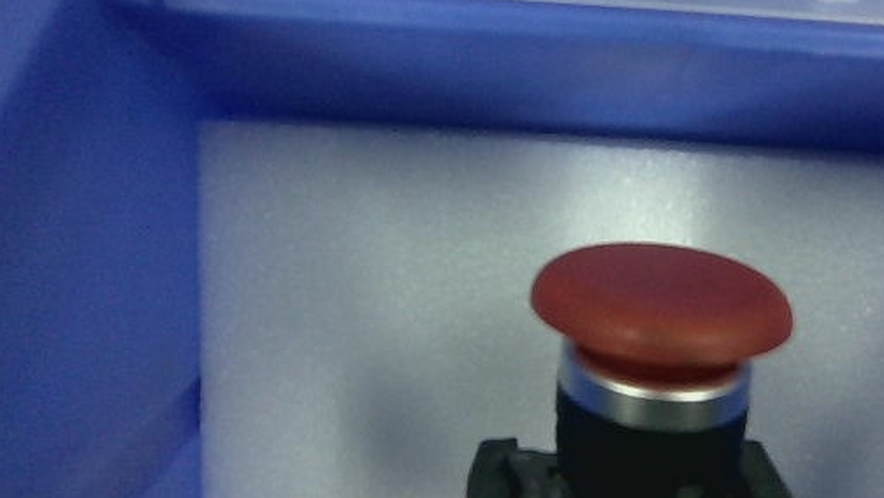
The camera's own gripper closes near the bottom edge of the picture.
From the wrist cam's point of view, where is the red button relative to the gripper's aim, horizontally and vertically in mm?
3 mm right / 43 mm up
What's the z-distance of the red button from the camera in mm?
124 mm
